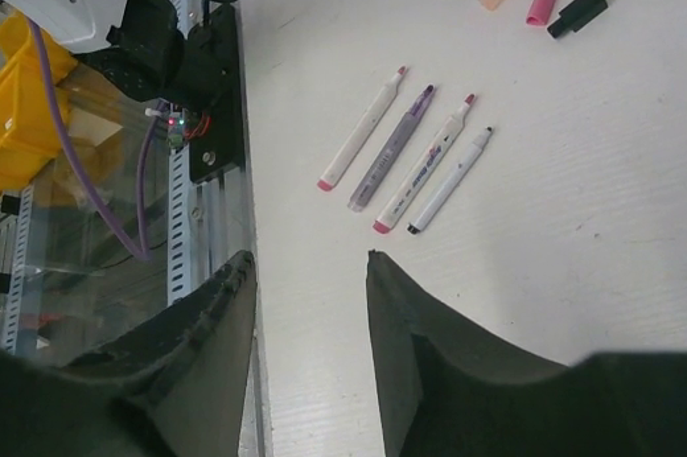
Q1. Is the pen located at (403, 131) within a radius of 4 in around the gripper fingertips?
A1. No

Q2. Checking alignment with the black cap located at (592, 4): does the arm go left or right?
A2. right

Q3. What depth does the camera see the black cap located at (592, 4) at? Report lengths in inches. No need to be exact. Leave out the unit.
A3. 12

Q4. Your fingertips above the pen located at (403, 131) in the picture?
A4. No

